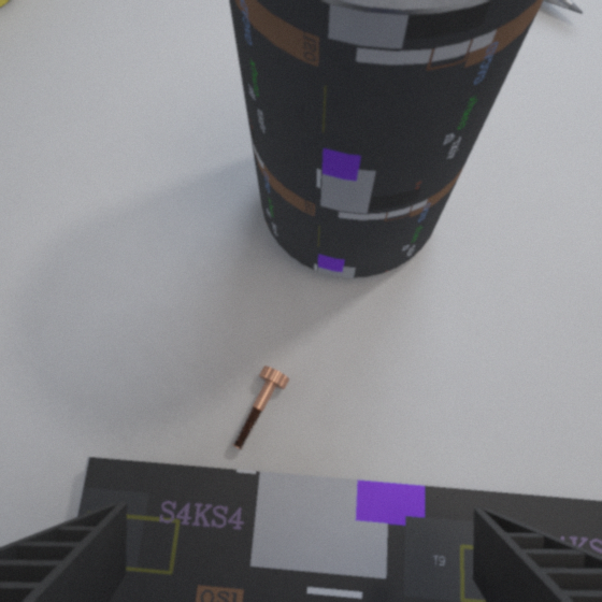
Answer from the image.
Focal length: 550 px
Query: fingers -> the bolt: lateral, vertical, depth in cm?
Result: Left by 1.2 cm / up by 2.2 cm / forward by 5.2 cm.
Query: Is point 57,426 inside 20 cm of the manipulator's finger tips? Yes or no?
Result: Yes.
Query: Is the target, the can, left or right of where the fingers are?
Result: Right.
